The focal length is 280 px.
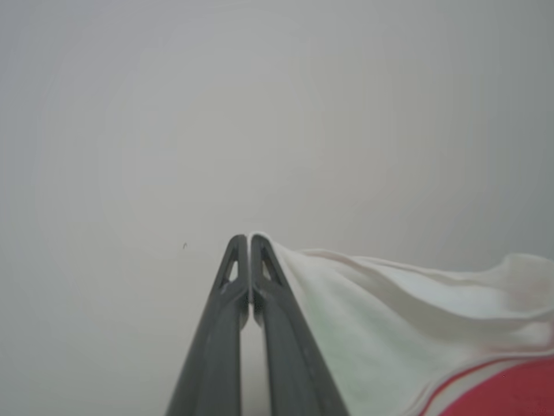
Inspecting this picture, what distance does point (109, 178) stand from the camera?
0.393 meters

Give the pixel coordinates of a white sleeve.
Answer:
[400,312]

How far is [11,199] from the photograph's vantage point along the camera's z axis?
35.4cm

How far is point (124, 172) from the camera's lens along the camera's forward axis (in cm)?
39.9

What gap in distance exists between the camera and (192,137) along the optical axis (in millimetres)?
421
